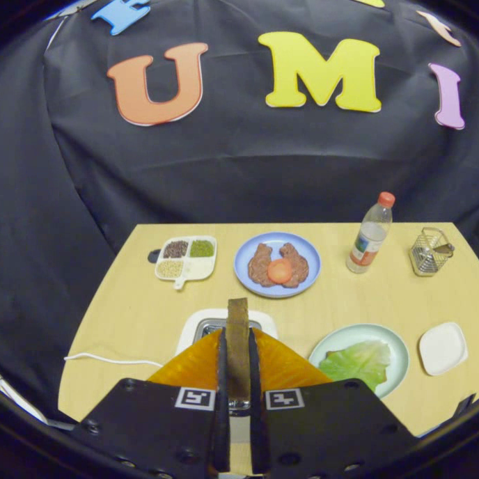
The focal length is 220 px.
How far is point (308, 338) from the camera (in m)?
0.374
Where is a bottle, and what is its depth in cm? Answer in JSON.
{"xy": [378, 218], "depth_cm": 38.4}
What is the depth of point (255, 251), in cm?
56.0
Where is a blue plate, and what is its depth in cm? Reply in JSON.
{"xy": [273, 239], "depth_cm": 58.9}
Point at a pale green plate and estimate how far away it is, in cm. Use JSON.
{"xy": [356, 333], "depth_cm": 35.1}
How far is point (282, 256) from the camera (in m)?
0.553
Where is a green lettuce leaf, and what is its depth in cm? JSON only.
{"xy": [359, 361], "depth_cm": 29.2}
